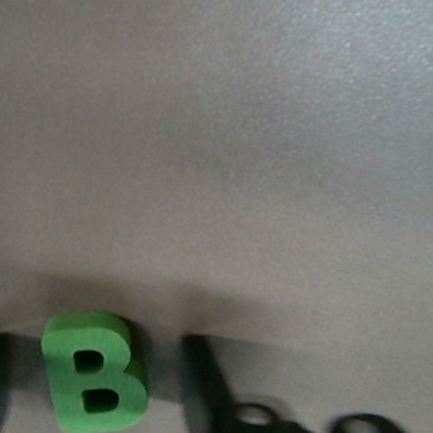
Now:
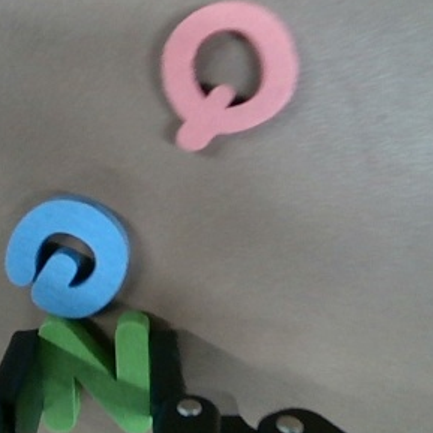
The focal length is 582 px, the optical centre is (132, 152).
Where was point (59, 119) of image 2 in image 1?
out of view
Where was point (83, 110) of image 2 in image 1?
out of view
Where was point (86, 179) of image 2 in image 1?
out of view
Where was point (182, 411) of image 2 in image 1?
on the gripper
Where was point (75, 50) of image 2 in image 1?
out of view
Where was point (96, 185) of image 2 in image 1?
out of view
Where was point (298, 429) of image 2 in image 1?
on the gripper
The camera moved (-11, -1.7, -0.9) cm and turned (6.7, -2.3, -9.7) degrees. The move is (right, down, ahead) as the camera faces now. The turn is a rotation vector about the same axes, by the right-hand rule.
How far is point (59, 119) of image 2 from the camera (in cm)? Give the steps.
In image 1: out of view, so can't triangulate
Depth by eye: about 15.6 cm
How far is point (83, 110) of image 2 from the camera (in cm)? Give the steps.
In image 1: out of view, so can't triangulate
Depth by eye: about 15.5 cm
